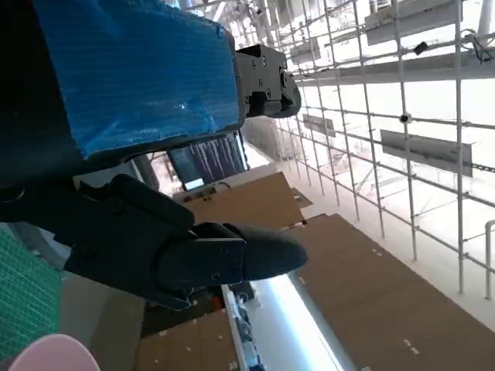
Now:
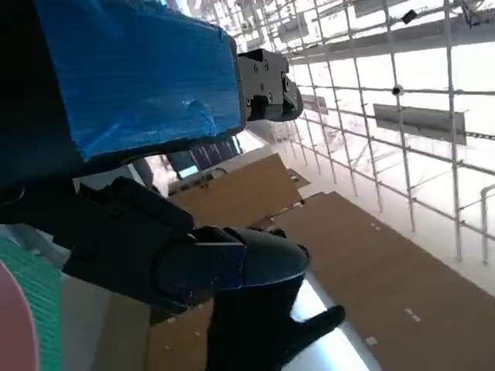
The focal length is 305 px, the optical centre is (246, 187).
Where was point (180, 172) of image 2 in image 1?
[186, 184]
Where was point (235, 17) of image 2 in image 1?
[249, 37]
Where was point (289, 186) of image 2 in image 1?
[292, 205]
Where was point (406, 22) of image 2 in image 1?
[417, 53]
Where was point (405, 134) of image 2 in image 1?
[411, 162]
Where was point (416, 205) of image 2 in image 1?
[419, 234]
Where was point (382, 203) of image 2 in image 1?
[384, 229]
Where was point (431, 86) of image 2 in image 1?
[439, 117]
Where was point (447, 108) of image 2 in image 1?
[454, 139]
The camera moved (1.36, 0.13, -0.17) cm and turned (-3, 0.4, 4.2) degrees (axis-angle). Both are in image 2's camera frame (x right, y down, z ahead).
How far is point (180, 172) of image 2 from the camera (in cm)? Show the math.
In image 1: (186, 184)
Lens distortion: small
Without the rotation = (186, 184) rotated by (3, -0.4, -4.2) degrees = (183, 173)
Parallax in x = 183 - 180 = 3 px, too small to triangulate
Estimated depth: about 156.4 cm
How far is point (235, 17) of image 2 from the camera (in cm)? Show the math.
In image 1: (249, 37)
Lens distortion: small
Without the rotation = (249, 37) rotated by (3, -0.4, -4.2) degrees = (235, 17)
Parallax in x = 235 - 235 = 0 px, too small to triangulate
Estimated depth: about 458.8 cm
